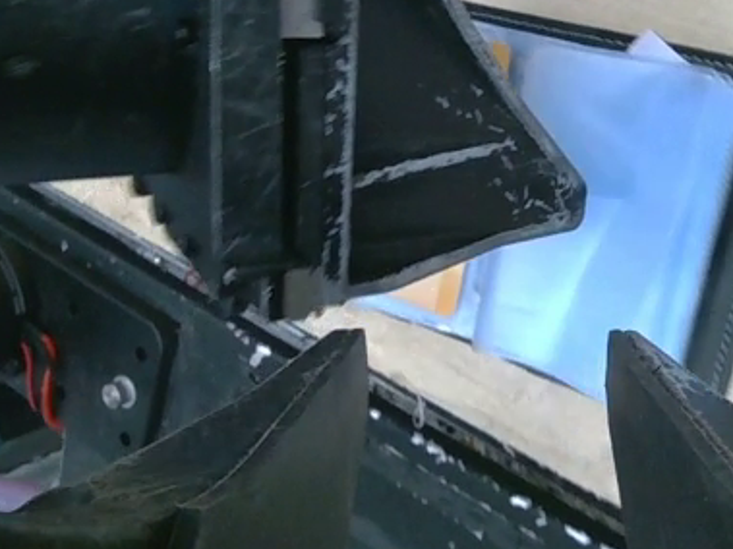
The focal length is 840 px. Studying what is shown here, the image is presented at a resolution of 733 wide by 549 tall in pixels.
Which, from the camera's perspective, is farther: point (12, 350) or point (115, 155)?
point (12, 350)

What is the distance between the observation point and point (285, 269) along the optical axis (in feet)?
0.458

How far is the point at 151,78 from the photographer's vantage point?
13.3cm

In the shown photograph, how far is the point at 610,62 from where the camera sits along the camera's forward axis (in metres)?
0.207

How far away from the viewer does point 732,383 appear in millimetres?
223

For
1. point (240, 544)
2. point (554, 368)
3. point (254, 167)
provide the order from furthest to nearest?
point (554, 368)
point (254, 167)
point (240, 544)

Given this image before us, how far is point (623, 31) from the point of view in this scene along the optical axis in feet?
0.718

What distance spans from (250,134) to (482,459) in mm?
176

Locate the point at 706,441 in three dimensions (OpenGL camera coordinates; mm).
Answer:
(37, -18, -88)

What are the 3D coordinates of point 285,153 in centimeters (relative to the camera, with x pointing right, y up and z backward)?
(-1.3, 2.1, -14.5)

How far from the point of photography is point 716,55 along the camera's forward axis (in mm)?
203

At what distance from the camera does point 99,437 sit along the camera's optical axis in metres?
0.376

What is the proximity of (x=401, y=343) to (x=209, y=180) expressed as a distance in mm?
163

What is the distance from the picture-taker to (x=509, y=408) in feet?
0.882

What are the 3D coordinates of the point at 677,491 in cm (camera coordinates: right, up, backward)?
(3.3, -2.3, -8.6)

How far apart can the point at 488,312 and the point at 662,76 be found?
89 millimetres

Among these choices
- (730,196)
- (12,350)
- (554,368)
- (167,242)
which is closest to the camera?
(730,196)

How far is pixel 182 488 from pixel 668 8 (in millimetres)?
185

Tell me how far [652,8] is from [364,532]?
0.205 m

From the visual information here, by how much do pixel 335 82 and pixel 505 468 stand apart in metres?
0.170

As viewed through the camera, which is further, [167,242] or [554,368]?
[167,242]

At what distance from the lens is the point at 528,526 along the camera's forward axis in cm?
27.0
